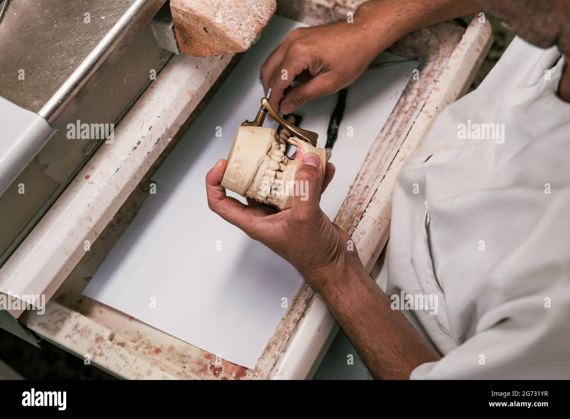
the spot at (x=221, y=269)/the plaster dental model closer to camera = the plaster dental model
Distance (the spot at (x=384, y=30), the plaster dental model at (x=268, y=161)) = 23.5 cm
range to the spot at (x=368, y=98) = 72.3 cm
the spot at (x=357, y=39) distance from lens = 65.6 cm
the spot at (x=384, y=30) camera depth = 66.6 cm
